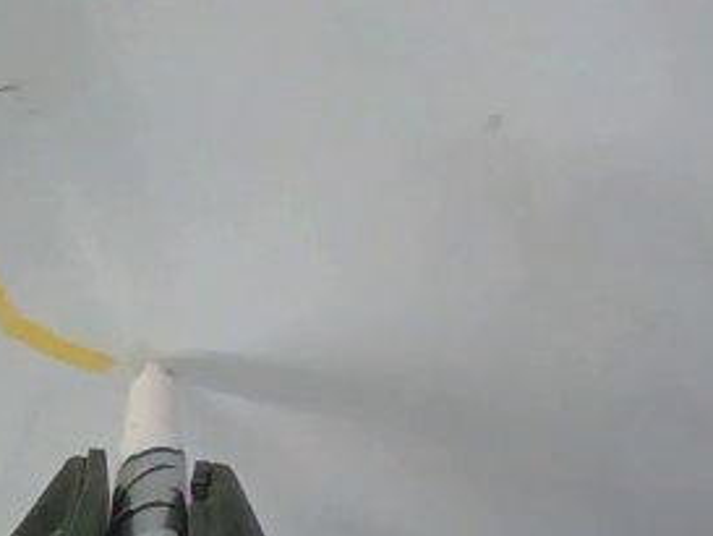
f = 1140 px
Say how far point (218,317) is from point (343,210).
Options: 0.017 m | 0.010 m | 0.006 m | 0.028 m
0.028 m
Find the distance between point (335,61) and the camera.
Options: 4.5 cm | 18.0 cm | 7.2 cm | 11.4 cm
18.0 cm
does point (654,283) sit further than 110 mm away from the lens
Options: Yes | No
Yes
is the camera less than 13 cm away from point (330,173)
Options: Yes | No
No
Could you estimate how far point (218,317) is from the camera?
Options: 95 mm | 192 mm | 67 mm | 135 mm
192 mm
